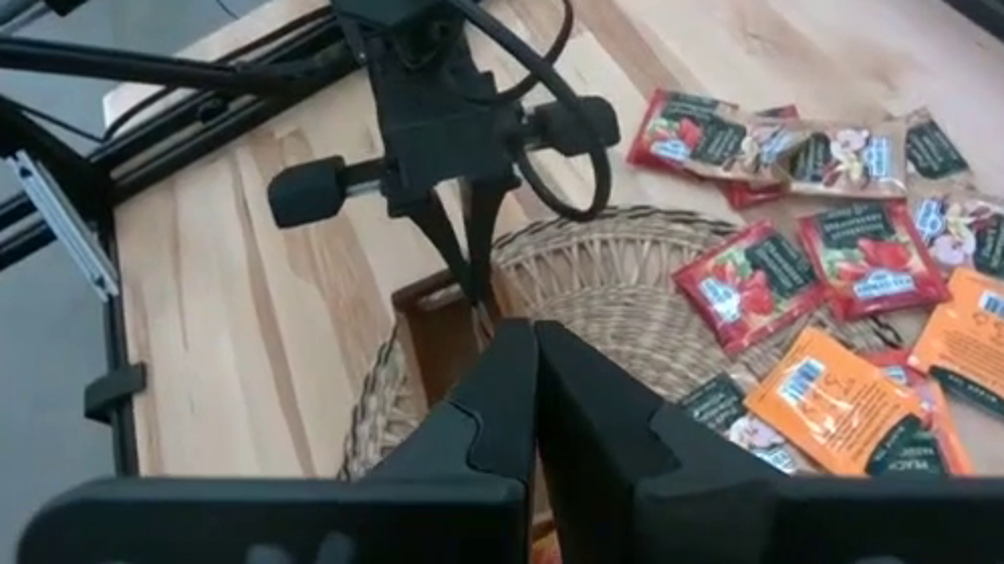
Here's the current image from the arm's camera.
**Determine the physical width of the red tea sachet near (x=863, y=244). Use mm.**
About 64 millimetres

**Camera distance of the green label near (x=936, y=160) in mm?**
About 434 millimetres

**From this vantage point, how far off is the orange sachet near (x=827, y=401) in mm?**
About 376 millimetres

